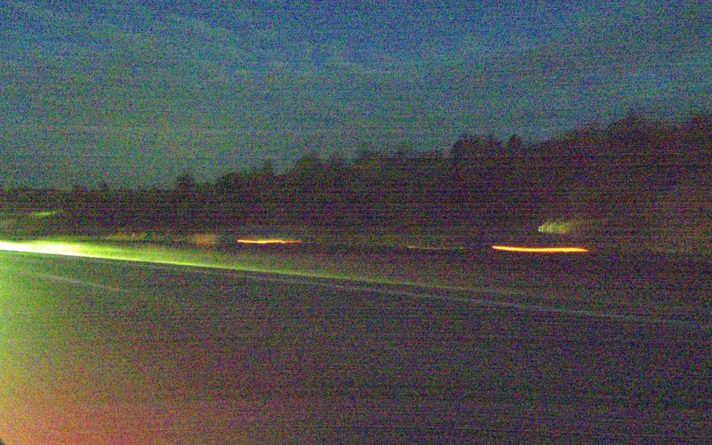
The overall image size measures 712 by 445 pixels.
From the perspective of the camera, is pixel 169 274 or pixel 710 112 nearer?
pixel 169 274

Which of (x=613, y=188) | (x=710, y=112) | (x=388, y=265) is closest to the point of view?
(x=388, y=265)

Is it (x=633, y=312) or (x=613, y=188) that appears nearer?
(x=633, y=312)

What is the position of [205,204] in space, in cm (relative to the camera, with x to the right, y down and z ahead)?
(-2231, -254, 6322)

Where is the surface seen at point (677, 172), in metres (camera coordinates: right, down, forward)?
(22.89, -3.49, 32.36)

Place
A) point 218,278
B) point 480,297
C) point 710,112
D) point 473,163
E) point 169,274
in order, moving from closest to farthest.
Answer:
point 480,297 → point 218,278 → point 169,274 → point 473,163 → point 710,112

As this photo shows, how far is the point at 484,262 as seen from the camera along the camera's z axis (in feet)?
32.6

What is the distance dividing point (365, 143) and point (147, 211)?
1583 inches

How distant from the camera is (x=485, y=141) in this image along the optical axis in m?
58.6

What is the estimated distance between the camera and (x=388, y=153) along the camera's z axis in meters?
62.8

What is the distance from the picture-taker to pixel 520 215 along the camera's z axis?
118ft

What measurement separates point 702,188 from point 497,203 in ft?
40.7

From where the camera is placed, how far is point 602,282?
844 centimetres

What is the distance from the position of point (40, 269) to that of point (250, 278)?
10822 mm

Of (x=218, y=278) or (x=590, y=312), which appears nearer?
(x=590, y=312)

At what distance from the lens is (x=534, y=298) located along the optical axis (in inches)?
349

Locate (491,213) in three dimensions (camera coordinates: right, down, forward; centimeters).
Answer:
(1128, -74, 3730)

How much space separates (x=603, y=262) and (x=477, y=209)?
30997 mm

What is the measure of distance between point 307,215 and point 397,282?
3923cm

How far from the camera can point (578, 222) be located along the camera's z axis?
32.3 meters

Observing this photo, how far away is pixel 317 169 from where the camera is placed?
6210 centimetres

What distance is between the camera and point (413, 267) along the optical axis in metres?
11.0

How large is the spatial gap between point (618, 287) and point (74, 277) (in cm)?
1509
